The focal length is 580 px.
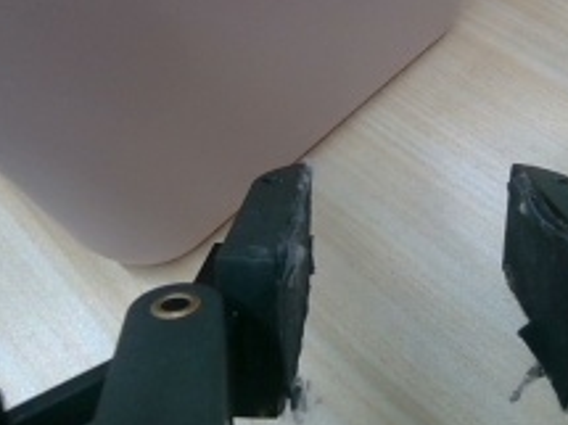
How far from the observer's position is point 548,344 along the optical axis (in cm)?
8.1

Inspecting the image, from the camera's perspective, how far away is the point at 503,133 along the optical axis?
171 mm

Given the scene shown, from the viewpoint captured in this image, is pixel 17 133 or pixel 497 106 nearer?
pixel 17 133

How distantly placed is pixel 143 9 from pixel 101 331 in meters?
0.094

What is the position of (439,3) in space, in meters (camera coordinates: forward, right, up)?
(0.173, 0.049, 0.066)

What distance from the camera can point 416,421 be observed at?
0.454 feet

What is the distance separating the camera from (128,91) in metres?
0.111

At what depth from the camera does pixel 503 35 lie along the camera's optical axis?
0.189 m

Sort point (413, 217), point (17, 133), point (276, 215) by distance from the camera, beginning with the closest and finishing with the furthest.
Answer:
point (276, 215)
point (17, 133)
point (413, 217)

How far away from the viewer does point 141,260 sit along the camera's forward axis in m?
0.159

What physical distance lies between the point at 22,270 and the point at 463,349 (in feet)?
0.407

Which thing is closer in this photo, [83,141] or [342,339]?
[83,141]

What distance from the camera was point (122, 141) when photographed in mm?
119

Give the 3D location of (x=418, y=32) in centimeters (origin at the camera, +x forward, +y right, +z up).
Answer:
(17.7, 4.3, 5.8)

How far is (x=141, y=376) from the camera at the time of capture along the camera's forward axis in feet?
0.202

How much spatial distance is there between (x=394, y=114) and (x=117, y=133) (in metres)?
0.094

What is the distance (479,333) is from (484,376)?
0.035 feet

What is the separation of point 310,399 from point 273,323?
0.076 metres

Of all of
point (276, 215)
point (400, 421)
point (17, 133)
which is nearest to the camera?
point (276, 215)

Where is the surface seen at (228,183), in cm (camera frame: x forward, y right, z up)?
(15.4, -1.4, 0.8)

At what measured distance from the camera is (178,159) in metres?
0.133

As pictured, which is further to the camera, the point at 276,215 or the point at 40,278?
the point at 40,278

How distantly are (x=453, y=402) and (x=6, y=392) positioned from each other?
0.112 m
